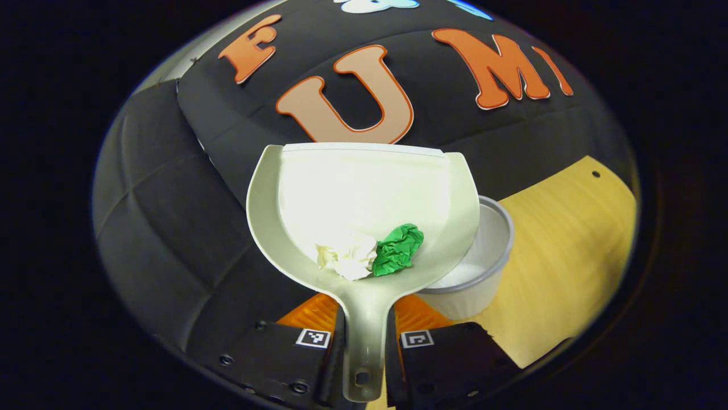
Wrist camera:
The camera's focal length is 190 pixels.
> Which lies at the greater depth: pixel 308,339 or pixel 305,311? Answer in JSON.
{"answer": "pixel 305,311"}
> distance from pixel 412,337 to pixel 308,339? I need it in cm. Answer in JSON.
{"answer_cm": 4.7}
> Depth estimate for pixel 412,337, please. I need it in cm. Answer in JSON.
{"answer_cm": 6.0}
